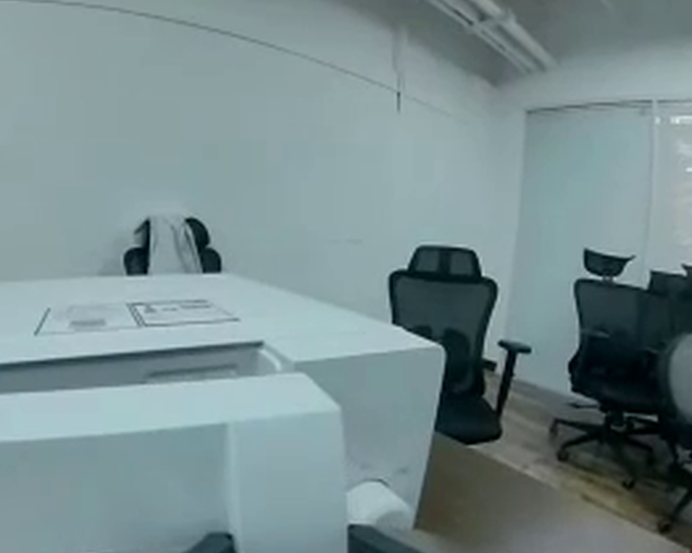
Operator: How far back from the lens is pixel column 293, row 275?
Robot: Approximately 2.26 m.
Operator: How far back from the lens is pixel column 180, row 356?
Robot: Approximately 0.14 m.
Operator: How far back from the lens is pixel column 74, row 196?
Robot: Approximately 1.47 m.
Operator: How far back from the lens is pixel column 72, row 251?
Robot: Approximately 1.48 m.
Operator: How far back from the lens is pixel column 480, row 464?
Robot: Approximately 0.53 m.
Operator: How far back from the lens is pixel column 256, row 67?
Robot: Approximately 2.00 m.
